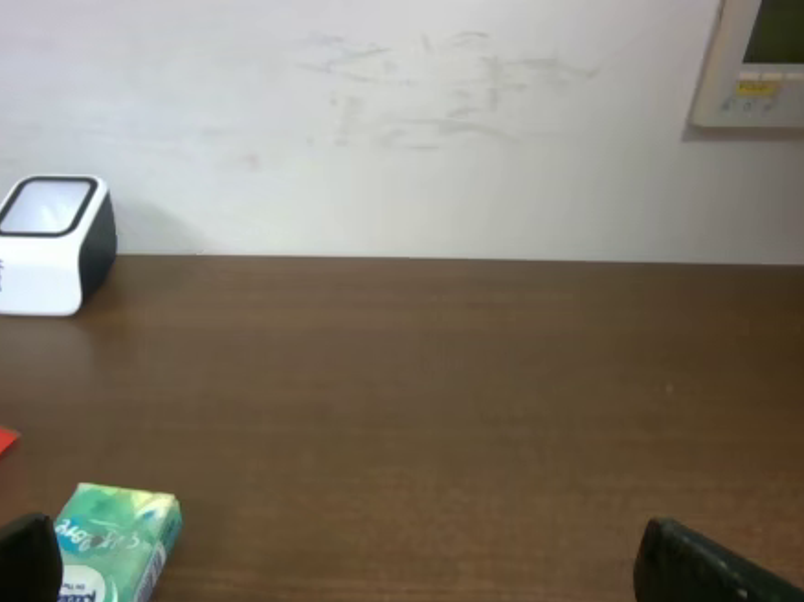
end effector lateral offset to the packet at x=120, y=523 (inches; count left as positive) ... +4.2
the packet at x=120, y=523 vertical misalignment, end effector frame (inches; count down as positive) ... +5.0
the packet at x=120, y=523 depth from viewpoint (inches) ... 10.9
